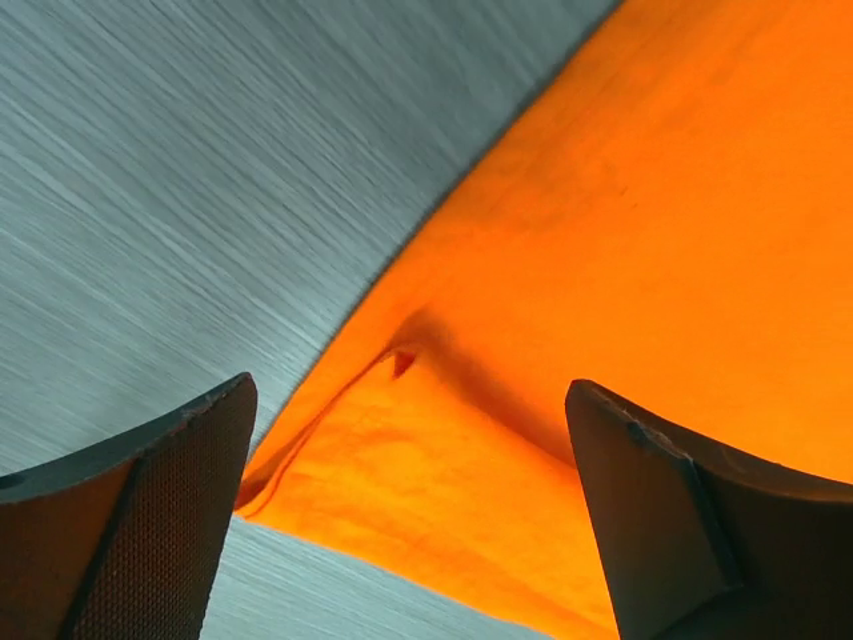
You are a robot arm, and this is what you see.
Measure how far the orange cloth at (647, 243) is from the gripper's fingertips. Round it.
My estimate: 11 centimetres.
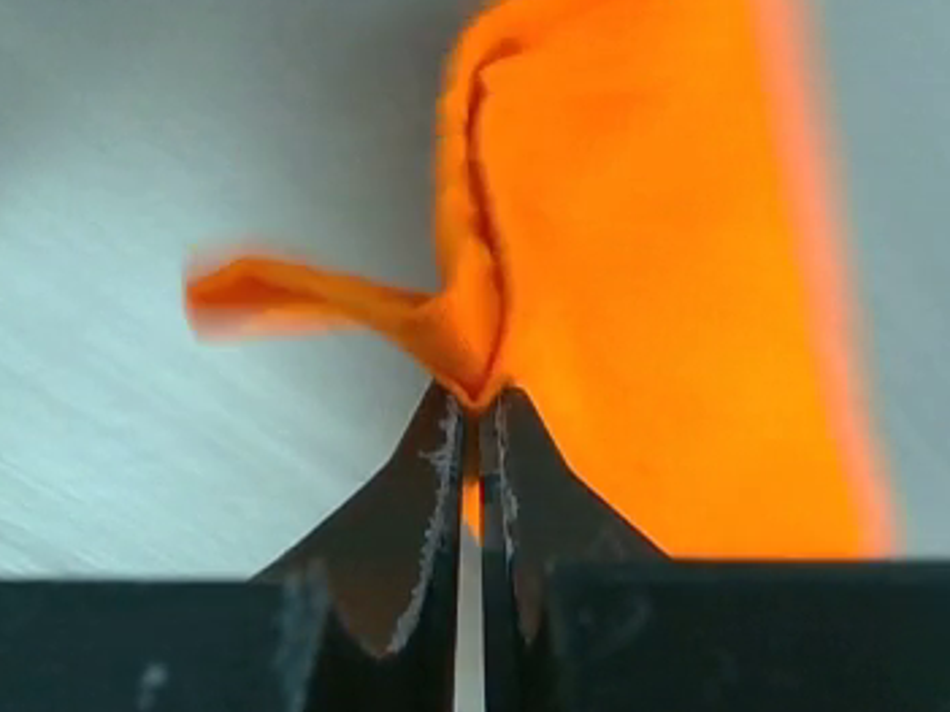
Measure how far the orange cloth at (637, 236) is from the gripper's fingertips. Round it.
My estimate: 21 centimetres.
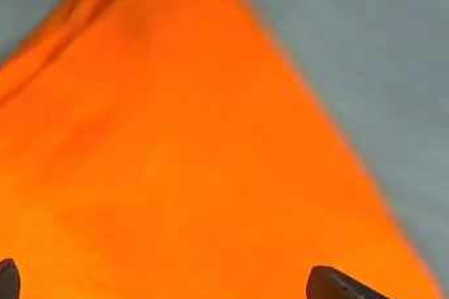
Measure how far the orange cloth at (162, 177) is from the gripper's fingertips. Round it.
My estimate: 10 centimetres.
